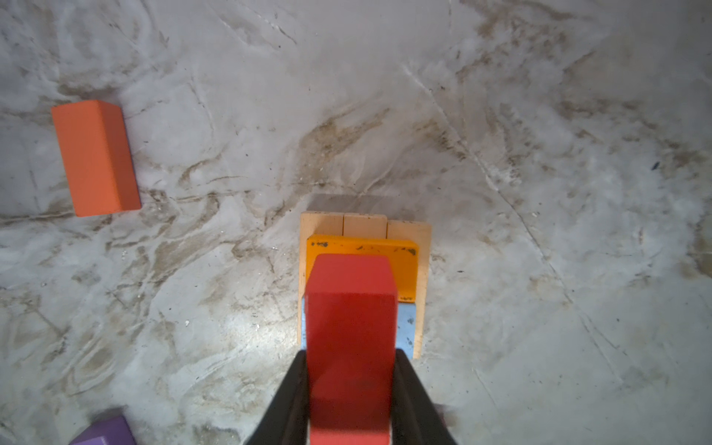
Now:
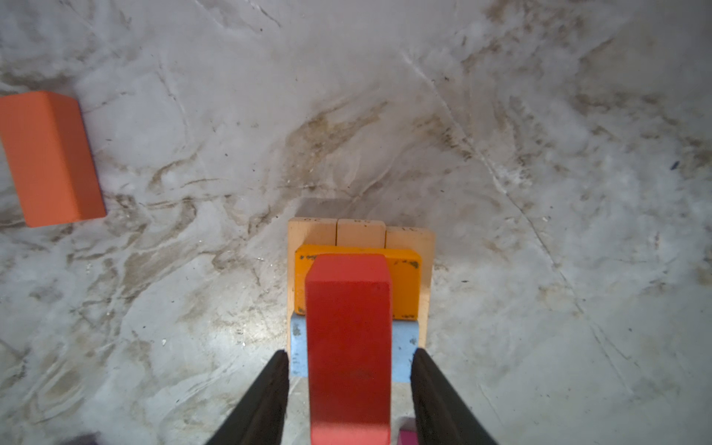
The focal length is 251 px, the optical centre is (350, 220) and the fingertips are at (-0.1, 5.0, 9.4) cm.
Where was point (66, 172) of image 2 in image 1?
[110, 169]
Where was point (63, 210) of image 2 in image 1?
[107, 203]
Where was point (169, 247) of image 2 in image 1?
[194, 237]
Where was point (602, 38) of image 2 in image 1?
[584, 51]
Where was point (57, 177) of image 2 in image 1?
[103, 173]
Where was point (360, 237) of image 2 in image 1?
[364, 229]
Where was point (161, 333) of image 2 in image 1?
[185, 315]
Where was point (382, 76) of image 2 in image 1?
[385, 85]
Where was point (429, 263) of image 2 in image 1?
[426, 253]
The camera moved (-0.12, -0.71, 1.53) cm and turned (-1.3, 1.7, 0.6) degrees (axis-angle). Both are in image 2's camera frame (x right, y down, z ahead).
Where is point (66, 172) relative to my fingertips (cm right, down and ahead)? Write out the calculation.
In image 1: (110, 169)
Lens distortion: small
Without the rotation = (110, 169) rotated by (1.3, -1.7, -0.6) degrees = (94, 164)
Shift in x = 94 − 66 = 28 px
Pixels from centre = 94 − 350 = -256 px
Depth = (focal length × move right − pixels from centre × move ahead) / shift = (251 × (-0.12) − (-256) × 1.53) / 28 = (-30.12 − (-391.68)) / 28 = 361.56 / 28 = 12.9 cm
Right of the camera ≈ -14.7 cm
Down from the camera ≈ -2.3 cm
Offset = (right, down, depth) − fingertips = (-14.7, -2.3, 12.9) − (-0.1, 5.0, 9.4) = (-14.6, -7.3, 3.5) cm
Would the fingertips close on that exact spot? no
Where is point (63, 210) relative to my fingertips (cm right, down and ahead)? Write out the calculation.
In image 1: (107, 203)
Lens distortion: small
Without the rotation = (107, 203) rotated by (1.3, -1.7, -0.6) degrees = (91, 199)
Shift in x = 91 − 63 = 28 px
Pixels from centre = 91 − 350 = -259 px
Depth = (focal length × move right − pixels from centre × move ahead) / shift = (251 × (-0.12) − (-259) × 1.53) / 28 = (-30.12 − (-396.27)) / 28 = 366.15 / 28 = 13.1 cm
Right of the camera = (x − centre x) × depth / focal length = (63 − 350) × 13.1 / 251 = -15.0 cm
Down from the camera = (y − centre y) × depth / focal length = (210 − 220) × 13.1 / 251 = -0.5 cm
Offset = (right, down, depth) − fingertips = (-15.0, -0.5, 13.1) − (-0.1, 5.0, 9.4) = (-14.9, -5.5, 3.7) cm
Would the fingertips close on that exact spot? no
